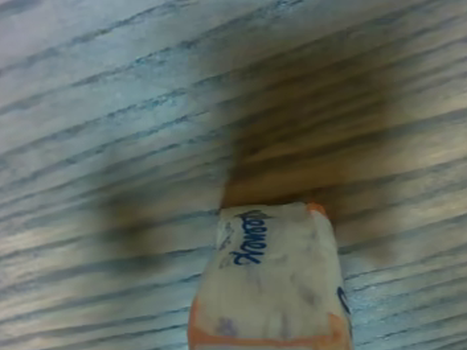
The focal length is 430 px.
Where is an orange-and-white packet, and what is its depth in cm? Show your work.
Pixel: (273, 342)
Opposite edges: (188, 342), (351, 336)
Size in pixels = sqrt((351 - 188)**2 + (342 - 336)**2) = 163 px
Physical size ~ 2.9 cm
Depth = focal length * physical size / size in pixels = 430 * 2.9 / 163 = 7.7 cm
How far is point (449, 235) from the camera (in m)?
0.116
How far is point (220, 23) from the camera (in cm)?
9.2
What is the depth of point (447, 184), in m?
0.110
